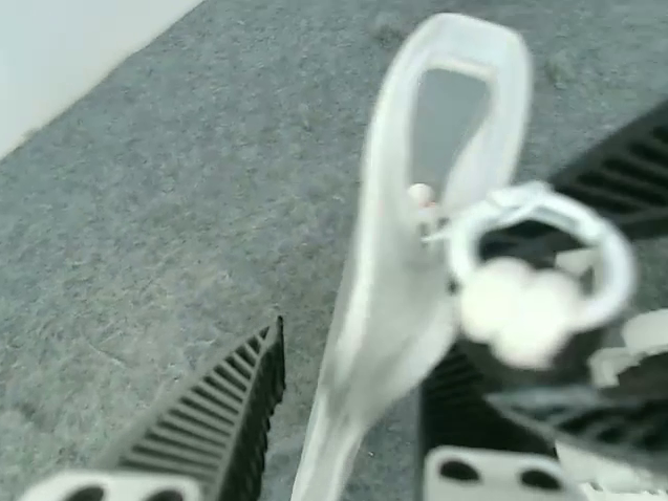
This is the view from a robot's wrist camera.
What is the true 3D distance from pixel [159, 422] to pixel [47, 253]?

326 millimetres

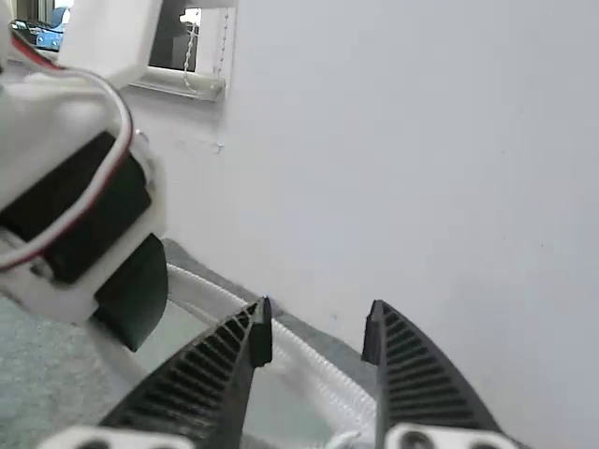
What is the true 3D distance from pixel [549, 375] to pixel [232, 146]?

438 millimetres

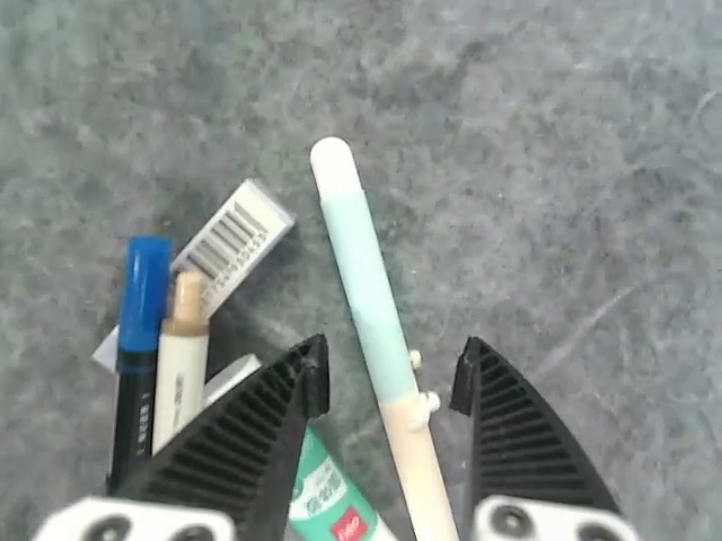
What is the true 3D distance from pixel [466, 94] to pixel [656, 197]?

66 millimetres

